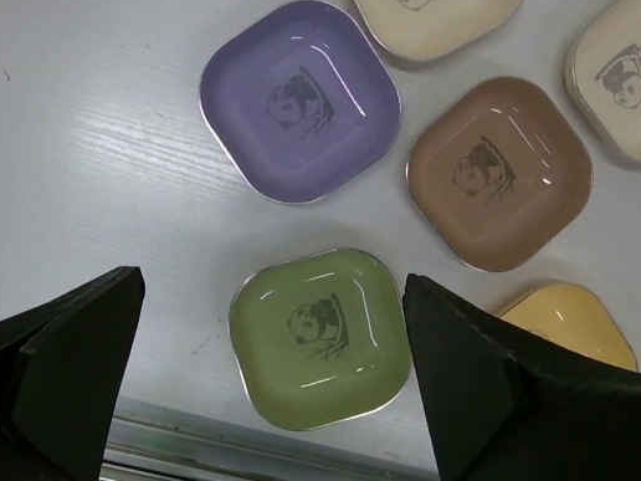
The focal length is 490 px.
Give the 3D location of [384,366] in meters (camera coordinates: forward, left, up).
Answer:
(0.440, -0.056, -0.111)

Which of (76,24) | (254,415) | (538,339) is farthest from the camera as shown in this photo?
(254,415)

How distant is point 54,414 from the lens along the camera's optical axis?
0.094 metres

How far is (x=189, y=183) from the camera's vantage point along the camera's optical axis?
408mm

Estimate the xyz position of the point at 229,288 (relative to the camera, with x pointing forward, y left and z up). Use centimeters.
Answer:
(42.2, 8.0, -4.2)

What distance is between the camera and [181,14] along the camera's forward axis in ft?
1.292

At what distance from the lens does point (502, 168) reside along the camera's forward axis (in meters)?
0.445

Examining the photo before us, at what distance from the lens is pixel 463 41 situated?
423 millimetres

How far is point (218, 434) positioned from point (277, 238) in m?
0.187

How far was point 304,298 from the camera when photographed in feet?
1.413

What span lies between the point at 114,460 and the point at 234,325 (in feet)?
0.578

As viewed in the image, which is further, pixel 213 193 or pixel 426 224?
pixel 426 224

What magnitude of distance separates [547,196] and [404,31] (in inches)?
7.65

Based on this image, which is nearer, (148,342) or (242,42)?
(242,42)

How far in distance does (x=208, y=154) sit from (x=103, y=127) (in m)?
0.089

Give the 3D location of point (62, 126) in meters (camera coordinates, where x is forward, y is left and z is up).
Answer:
(0.389, 0.214, 0.095)

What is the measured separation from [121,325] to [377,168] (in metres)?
0.328

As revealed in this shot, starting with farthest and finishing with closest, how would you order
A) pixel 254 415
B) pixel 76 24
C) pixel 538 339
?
pixel 254 415
pixel 76 24
pixel 538 339

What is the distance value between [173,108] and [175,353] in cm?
21.0

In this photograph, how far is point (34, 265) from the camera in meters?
0.396

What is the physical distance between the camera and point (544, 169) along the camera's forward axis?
447mm

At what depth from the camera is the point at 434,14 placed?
16.66 inches

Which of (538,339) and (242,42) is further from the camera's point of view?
(242,42)
